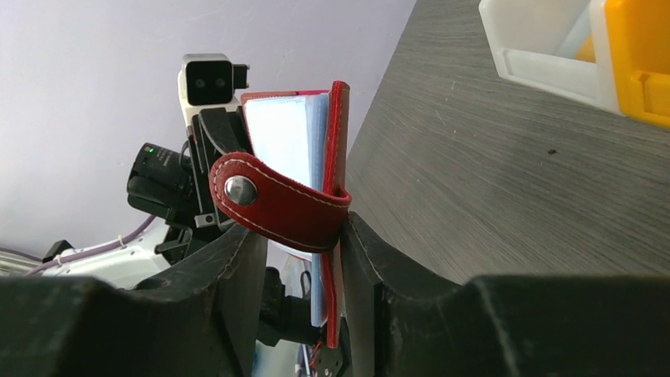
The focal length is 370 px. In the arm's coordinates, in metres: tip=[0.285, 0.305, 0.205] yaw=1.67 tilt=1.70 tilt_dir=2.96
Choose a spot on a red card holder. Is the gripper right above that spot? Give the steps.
Red card holder: at (294, 214)
Going straight down, the gripper lands at: (630, 334)
Gap right in the image ~ 0.018 m (as if seen from straight overhead; perspective puts the point's pixel left of the landing spot)
Gap up in the image ~ -0.025 m (as if seen from straight overhead; perspective puts the point's pixel above the landing spot)
Image right, in the arm's axes = (cos(yaw), sin(yaw)) = (cos(1.67), sin(1.67)) = (-0.099, 0.995)
Image up, in the arm's axes = (-sin(yaw), cos(yaw)) = (-0.995, -0.099)
Move = gap right * image right + gap up * image up = 0.018 * (-0.099, 0.995) + (-0.025) * (-0.995, -0.099) = (0.023, 0.020) m
Target = tip + move = (0.285, 0.305) + (0.023, 0.020) = (0.308, 0.325) m
Distance to move = sqrt(0.023**2 + 0.020**2) = 0.030 m
Lined up (within 0.02 m)? 0.030 >= 0.02, so no
